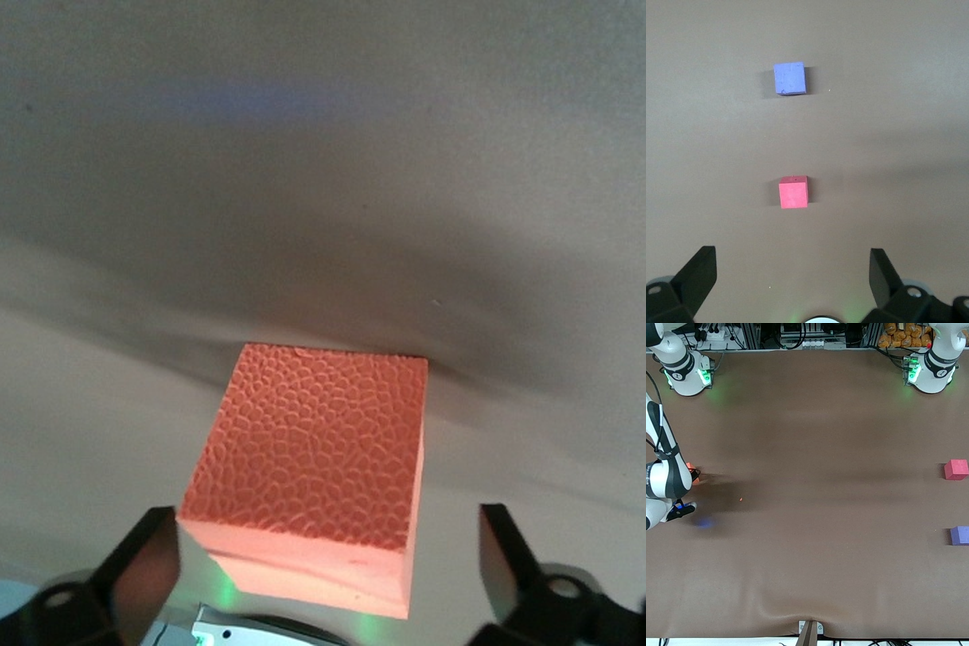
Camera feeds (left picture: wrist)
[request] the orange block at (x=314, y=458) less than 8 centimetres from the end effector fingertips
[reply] Yes
